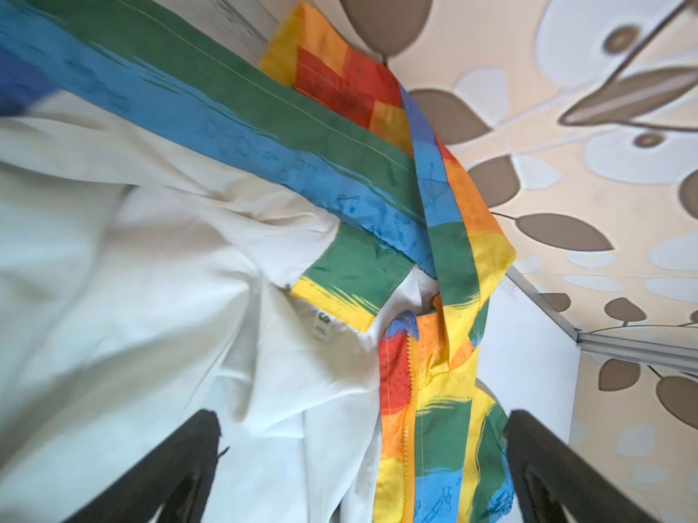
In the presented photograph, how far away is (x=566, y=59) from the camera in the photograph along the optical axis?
0.188 meters

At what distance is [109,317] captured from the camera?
0.151m

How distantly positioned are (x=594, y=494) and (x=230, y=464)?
213 mm

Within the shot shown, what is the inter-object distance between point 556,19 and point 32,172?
0.283m

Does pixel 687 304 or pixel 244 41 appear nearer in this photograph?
pixel 244 41

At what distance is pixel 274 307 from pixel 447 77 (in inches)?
8.43

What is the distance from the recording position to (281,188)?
0.169 m

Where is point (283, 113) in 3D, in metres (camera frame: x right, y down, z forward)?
(-0.039, -0.084, 0.181)

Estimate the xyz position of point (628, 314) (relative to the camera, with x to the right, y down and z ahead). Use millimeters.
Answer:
(478, 84, 471)

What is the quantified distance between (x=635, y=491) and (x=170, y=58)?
86.6 centimetres

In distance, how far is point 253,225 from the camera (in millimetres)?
162

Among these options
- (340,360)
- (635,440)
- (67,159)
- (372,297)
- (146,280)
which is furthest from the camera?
(635,440)

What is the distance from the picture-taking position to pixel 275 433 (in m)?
0.219

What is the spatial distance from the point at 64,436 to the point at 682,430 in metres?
0.835

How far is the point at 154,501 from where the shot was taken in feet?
0.224

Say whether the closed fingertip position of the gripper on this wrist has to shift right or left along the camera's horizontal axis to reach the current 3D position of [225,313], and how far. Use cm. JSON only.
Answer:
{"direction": "left", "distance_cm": 7.8}

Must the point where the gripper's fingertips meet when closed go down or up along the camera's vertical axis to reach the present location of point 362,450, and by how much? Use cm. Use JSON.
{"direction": "down", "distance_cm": 8.2}

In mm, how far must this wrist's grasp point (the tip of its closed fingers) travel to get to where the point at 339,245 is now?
114

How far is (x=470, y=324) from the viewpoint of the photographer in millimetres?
202

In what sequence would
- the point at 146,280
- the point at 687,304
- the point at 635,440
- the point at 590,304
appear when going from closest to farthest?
the point at 146,280 < the point at 687,304 < the point at 590,304 < the point at 635,440

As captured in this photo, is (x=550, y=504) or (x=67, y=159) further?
(x=67, y=159)

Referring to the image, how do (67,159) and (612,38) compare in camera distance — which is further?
(612,38)

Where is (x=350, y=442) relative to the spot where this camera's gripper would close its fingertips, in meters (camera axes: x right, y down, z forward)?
(-0.003, 0.073, 0.121)

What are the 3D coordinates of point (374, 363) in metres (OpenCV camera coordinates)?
(0.020, 0.074, 0.225)

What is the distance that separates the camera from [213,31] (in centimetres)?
20.6

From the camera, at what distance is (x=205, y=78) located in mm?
165

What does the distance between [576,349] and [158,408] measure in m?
0.720
